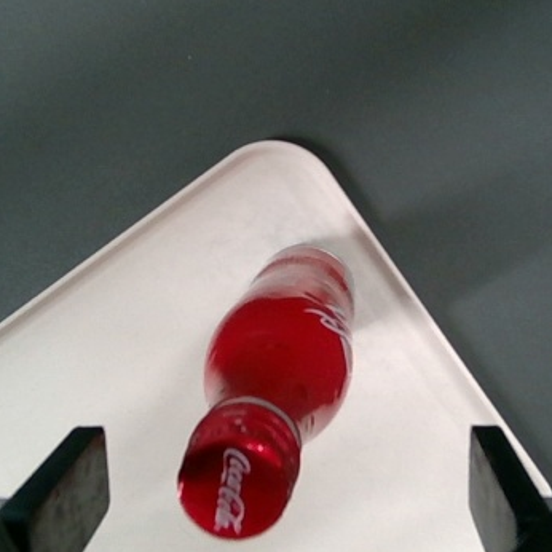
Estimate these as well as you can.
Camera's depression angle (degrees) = 77
